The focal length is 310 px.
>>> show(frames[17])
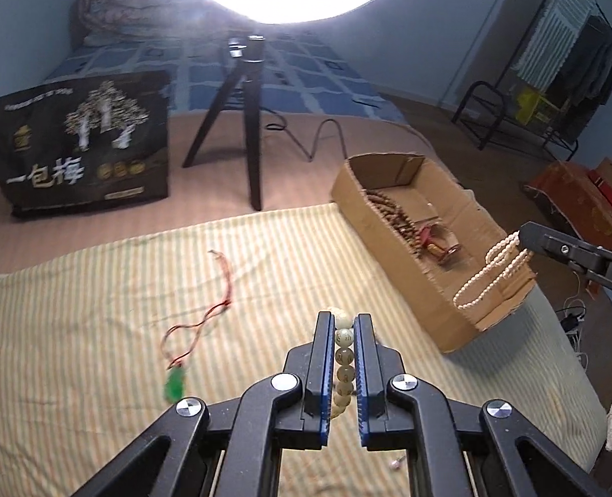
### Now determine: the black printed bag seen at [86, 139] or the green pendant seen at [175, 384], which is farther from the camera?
the black printed bag

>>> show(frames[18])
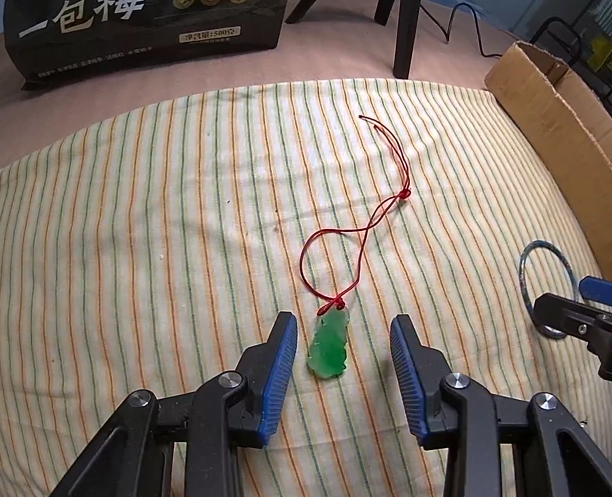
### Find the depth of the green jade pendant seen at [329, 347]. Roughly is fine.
5 in

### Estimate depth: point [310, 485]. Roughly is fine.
4 in

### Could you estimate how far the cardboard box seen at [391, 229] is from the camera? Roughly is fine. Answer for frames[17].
12 in

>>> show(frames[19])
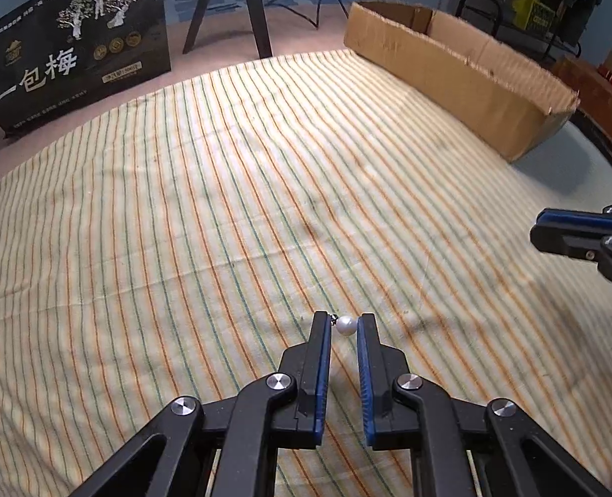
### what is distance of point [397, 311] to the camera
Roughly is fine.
6 in

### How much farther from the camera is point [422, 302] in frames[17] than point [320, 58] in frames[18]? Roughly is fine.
3 in

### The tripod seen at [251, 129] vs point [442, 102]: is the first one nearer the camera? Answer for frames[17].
yes

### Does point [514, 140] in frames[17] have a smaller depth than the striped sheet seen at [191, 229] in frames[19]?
no

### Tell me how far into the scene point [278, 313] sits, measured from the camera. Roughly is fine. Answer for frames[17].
11 in

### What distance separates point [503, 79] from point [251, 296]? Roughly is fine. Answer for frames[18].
12 in

